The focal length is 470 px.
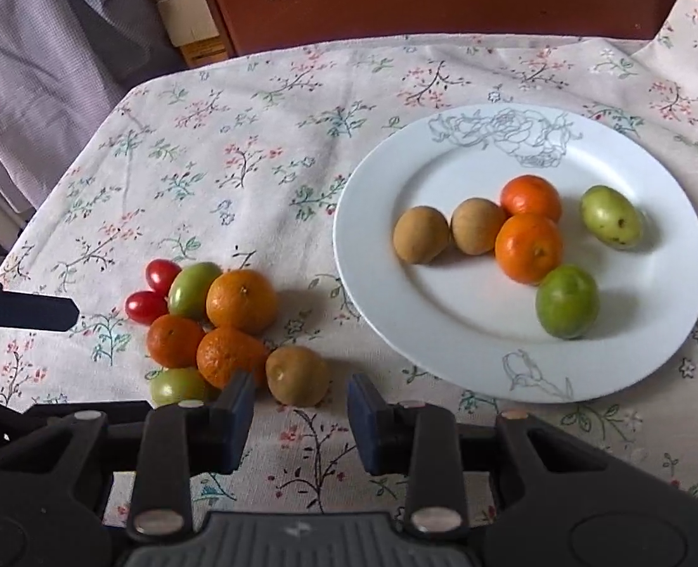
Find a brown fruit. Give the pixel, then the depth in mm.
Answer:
(297, 374), 191 mm

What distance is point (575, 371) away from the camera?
0.18m

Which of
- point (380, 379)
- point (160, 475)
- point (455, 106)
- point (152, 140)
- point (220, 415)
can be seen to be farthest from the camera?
point (152, 140)

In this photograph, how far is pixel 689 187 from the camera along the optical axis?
0.23 meters

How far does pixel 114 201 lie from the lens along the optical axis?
1.095 feet

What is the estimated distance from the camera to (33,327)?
7.76 inches

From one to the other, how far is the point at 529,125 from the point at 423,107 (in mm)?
84

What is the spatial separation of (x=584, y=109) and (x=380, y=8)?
0.19 meters

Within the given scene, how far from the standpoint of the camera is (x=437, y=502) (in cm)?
6.4

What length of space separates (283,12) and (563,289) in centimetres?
34.2

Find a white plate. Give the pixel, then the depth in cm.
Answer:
[639,341], 18.1 cm

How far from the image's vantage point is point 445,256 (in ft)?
0.77

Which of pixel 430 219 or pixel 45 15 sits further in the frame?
pixel 45 15

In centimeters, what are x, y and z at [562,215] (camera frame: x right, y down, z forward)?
(11.8, -3.6, 23.9)

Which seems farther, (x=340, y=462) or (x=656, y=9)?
(x=656, y=9)

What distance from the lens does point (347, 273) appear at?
228 millimetres

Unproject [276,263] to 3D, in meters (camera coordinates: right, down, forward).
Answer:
(-0.040, -0.011, 0.263)

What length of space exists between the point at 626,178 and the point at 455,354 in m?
0.16

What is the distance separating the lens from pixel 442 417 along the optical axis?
0.09 metres
